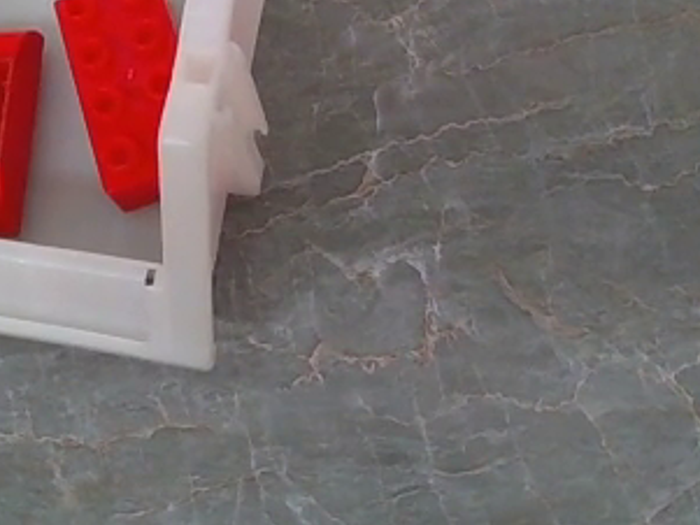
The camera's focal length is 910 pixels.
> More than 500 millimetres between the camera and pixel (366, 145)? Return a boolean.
false
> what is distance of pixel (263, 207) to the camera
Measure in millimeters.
260
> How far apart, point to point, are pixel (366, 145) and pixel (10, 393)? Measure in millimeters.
123
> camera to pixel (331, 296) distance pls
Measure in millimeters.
254
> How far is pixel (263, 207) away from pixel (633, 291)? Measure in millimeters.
103
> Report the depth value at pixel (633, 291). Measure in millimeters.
250
